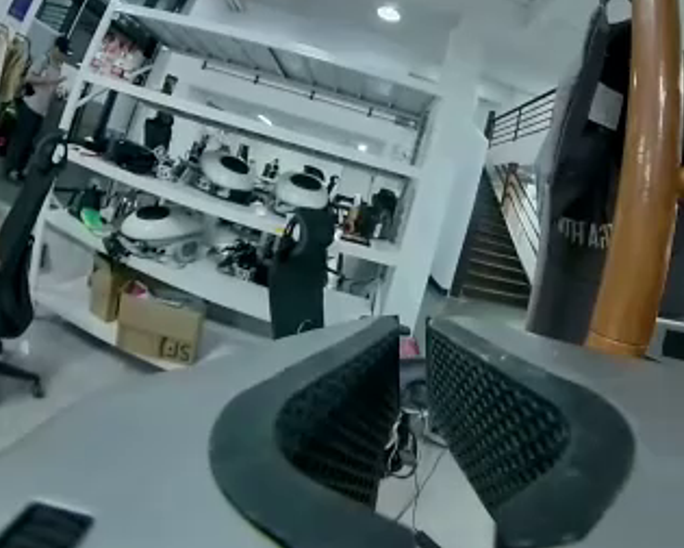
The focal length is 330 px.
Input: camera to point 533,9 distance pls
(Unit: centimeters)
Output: 147.2 cm
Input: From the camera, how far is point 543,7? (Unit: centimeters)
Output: 134.3 cm
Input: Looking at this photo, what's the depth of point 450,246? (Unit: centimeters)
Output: 398.4 cm
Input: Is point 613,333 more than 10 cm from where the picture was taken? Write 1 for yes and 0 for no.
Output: 1
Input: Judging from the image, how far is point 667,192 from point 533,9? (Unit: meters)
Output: 2.442 m
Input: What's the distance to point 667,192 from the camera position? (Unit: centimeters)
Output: 11.3 cm
